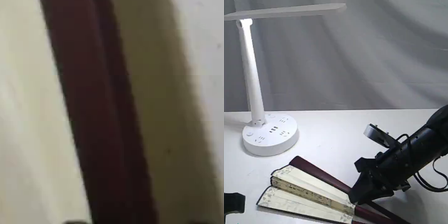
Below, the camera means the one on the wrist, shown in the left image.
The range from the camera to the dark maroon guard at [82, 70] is 0.111 m.
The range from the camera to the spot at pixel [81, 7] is 0.109 m.
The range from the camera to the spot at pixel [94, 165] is 0.112 m.
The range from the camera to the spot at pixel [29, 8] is 0.165 m.
